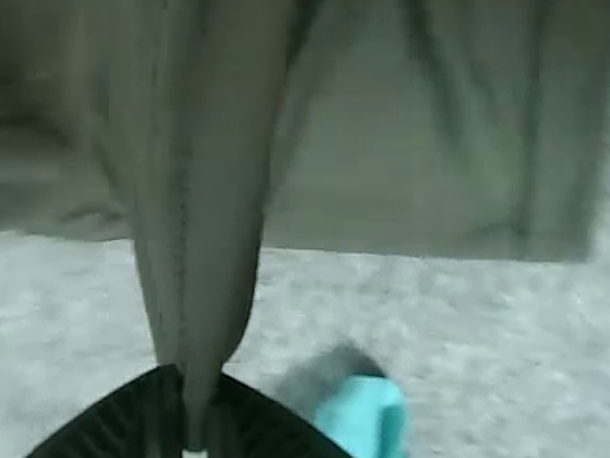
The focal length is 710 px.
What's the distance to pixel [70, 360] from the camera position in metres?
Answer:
0.219 meters
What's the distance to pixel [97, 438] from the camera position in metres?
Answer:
0.105 meters
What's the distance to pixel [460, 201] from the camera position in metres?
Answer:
0.202 meters
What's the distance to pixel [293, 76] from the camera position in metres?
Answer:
0.181 meters
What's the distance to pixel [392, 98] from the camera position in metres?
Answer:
0.186 meters
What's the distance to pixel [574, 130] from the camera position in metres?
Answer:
0.197 meters
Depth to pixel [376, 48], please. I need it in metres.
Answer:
0.181 meters
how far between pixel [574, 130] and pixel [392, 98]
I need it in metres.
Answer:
0.050 meters
